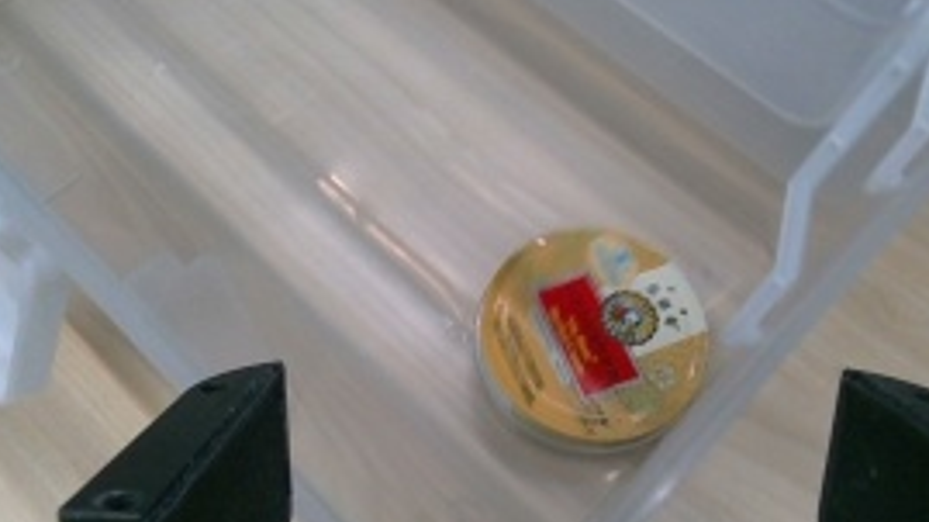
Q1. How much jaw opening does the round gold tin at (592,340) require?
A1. 6.9 centimetres

